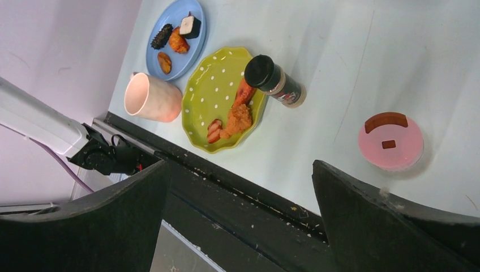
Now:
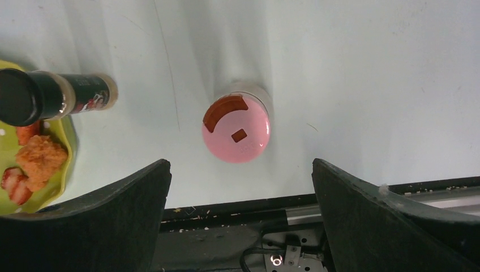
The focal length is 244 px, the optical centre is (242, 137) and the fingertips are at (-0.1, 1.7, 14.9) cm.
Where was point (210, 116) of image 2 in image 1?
[372, 121]
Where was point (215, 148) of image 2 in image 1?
[364, 146]
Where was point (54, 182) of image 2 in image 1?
[232, 139]
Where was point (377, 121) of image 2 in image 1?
out of view
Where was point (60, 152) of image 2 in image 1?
[249, 121]
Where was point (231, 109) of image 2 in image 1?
[392, 122]
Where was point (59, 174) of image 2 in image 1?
[239, 135]
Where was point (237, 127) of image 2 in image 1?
[390, 138]
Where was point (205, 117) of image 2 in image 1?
[368, 120]
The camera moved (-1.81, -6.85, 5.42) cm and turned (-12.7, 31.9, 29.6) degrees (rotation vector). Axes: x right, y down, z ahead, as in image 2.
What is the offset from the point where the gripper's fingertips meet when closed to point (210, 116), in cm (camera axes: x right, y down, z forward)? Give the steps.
Match in image 1: (372, 121)
Lens distortion: small
Corrected for the turn = (372, 121) rotated by (12.7, -31.9, -29.6) degrees = (197, 44)
Shift in y = 44 - 116 = -72 px
Pixels from centre = 44 - 137 = -93 px
Depth = (focal length × move down - pixels from centre × move ahead) / shift = (244 × (-6.85) - (-93) × 5.42) / (-72) = (-1671.4 - (-504.06)) / (-72) = -1167.34 / (-72) = 16.2 cm
Right of the camera = (x - centre x) × depth / focal length = (210 - 242) × 16.2 / 244 = -2.1 cm
Down from the camera = (y - centre y) × depth / focal length = (116 - 137) × 16.2 / 244 = -1.4 cm
Offset = (right, down, depth) - fingertips = (-2.1, -1.4, 16.2) - (-0.1, 1.7, 14.9) = (-2.0, -3.1, 1.3) cm
Would the fingertips close on that exact spot? no
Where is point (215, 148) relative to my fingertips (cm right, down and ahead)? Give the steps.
Match in image 1: (364, 146)
Lens distortion: small
Corrected for the turn = (364, 146) rotated by (12.7, -31.9, -29.6) degrees = (202, 70)
Shift in y = 70 - 148 = -78 px
Pixels from centre = 70 - 137 = -67 px
Depth = (focal length × move down - pixels from centre × move ahead) / shift = (244 × (-6.85) - (-67) × 5.42) / (-78) = (-1671.4 - (-363.14)) / (-78) = -1308.26 / (-78) = 16.8 cm
Right of the camera = (x - centre x) × depth / focal length = (215 - 242) × 16.8 / 244 = -1.9 cm
Down from the camera = (y - centre y) × depth / focal length = (148 - 137) × 16.8 / 244 = 0.8 cm
Offset = (right, down, depth) - fingertips = (-1.9, 0.8, 16.8) - (-0.1, 1.7, 14.9) = (-1.8, -0.9, 1.9) cm
Would the fingertips close on that exact spot? no
